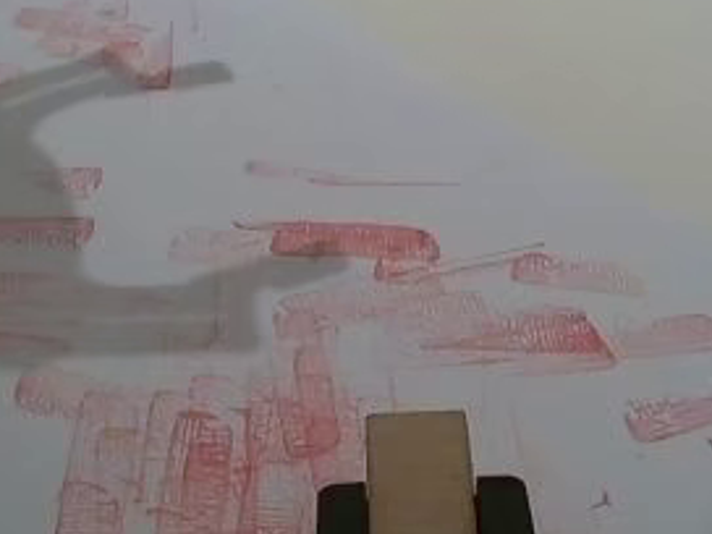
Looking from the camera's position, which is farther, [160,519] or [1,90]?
[1,90]

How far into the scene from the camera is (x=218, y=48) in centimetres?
31.8

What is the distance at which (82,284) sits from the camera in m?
0.246

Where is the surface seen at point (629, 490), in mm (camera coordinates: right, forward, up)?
(58, 216, -47)

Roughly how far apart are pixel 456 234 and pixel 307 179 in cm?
4.3

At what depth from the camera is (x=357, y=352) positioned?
0.777 feet

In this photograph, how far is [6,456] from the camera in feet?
0.696

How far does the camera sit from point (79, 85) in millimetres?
301

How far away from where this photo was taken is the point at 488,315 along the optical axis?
0.813ft

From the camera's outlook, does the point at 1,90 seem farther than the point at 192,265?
Yes

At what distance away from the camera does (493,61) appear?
0.327 meters

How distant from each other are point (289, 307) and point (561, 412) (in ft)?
0.222

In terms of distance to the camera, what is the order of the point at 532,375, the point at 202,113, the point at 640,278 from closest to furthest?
the point at 532,375, the point at 640,278, the point at 202,113

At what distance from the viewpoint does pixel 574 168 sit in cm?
29.1

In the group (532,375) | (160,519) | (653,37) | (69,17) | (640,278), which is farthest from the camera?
(653,37)

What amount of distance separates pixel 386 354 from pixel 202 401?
0.141 ft

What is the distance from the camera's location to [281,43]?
32.3 cm

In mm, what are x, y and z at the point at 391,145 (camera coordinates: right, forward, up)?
(10, 291, 34)

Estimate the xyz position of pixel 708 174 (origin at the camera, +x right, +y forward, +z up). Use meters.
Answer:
(0.102, 0.294, 0.027)

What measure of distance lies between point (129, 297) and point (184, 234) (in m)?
0.024

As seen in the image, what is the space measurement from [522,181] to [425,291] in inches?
2.08

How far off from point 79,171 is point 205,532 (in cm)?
11.4

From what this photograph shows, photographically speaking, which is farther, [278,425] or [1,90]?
[1,90]
